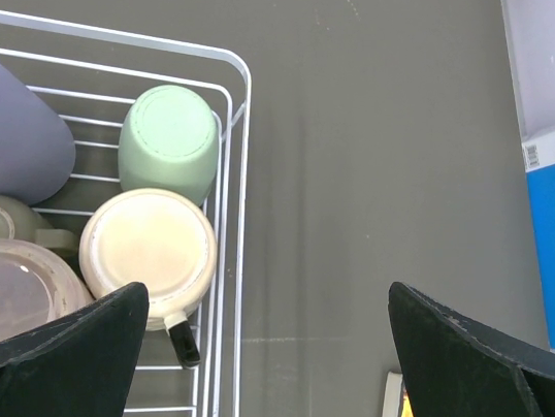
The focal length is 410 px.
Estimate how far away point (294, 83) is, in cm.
41.5
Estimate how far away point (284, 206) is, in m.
0.385
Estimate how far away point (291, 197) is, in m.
0.389
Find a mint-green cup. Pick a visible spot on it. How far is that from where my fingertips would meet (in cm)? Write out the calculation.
Where the fingertips would meet: at (267, 290), depth ≈ 14.9 cm
Mint-green cup: at (168, 139), depth ≈ 24.6 cm
Ahead = object depth - fingertip depth = 24.6 - 14.9 = 9.7 cm
Right of the fingertips ≈ -6.3 cm
Down from the fingertips ≈ -7.9 cm
Straight-line distance = √(ahead² + right² + down²) = √(9.7² + (-6.3)² + (-7.9)²) = 14.0 cm
